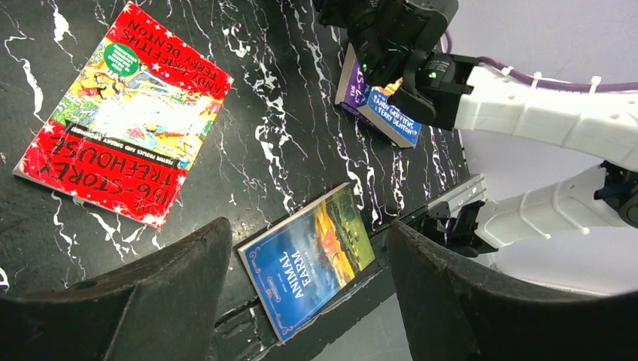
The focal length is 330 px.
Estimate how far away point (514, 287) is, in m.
0.070
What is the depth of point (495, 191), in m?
0.828
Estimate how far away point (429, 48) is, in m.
0.335
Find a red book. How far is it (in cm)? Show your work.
Location: (124, 113)
Opposite edges: (85, 201), (190, 47)
Apparent span = sqrt((190 - 85)**2 + (201 - 47)**2) = 186 px
Actual span ~ 19.6 cm
Depth = focal length * actual span / apparent span = 330 * 19.6 / 186 = 34.8 cm
